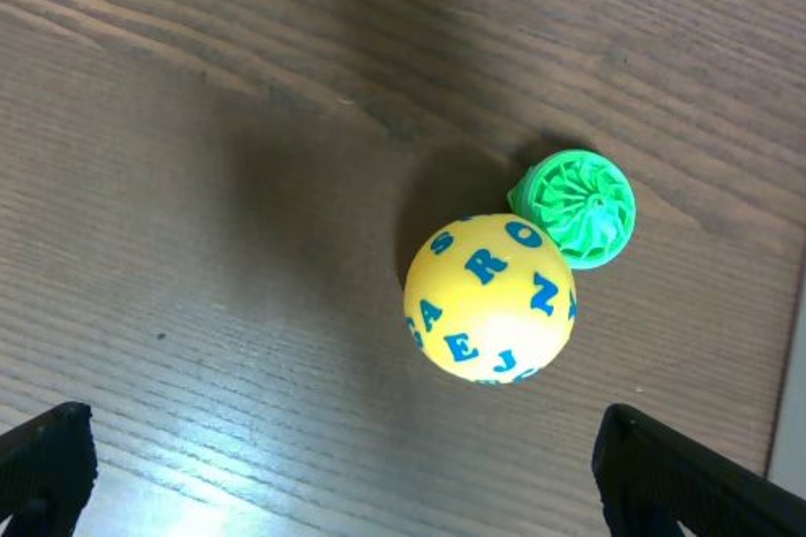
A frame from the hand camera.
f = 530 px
[request] gripper pushed 9 in where it points... still short of the green ridged ball near 576,206?
[reply] No
[request] Lateral offset direction of the green ridged ball near 576,206 relative to the TCP: left or right? Reply in plain English.
[reply] I'd say right.
[request] Give the horizontal offset in the image from the fingertips to the yellow lettered ball near 491,298. Use inches. Reply in plain English.
[reply] 2.1 in to the right, more or less.
[request] Robot, how far forward along the gripper's pointing direction is the yellow lettered ball near 491,298 from your fingertips? Use inches. Reply in plain English.
[reply] 3.3 in from the fingertips.
